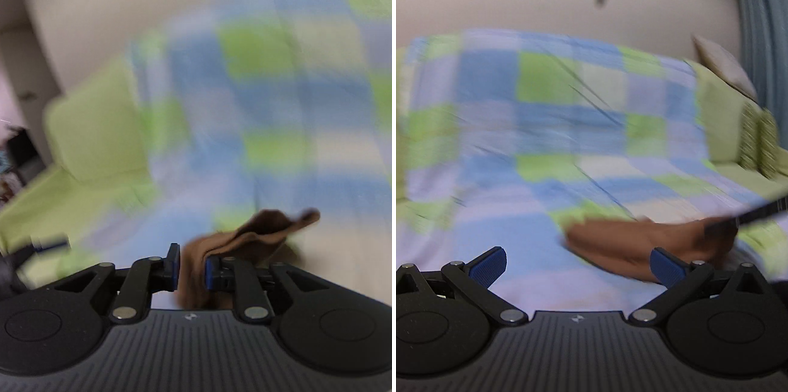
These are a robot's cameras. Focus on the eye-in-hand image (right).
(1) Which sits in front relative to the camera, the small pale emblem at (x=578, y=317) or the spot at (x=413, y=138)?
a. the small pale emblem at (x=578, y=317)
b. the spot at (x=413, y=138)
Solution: a
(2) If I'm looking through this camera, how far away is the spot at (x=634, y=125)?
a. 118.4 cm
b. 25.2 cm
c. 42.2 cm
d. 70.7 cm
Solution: d
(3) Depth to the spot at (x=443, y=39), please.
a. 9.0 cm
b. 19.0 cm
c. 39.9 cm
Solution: c
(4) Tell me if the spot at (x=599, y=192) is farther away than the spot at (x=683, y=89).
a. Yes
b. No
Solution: b
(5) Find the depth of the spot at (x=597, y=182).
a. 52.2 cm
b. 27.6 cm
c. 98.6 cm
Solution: a
